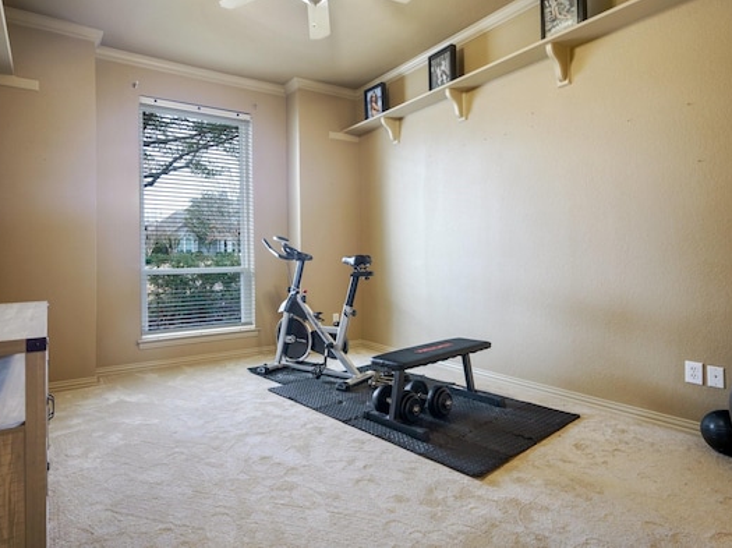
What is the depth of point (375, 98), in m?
4.621
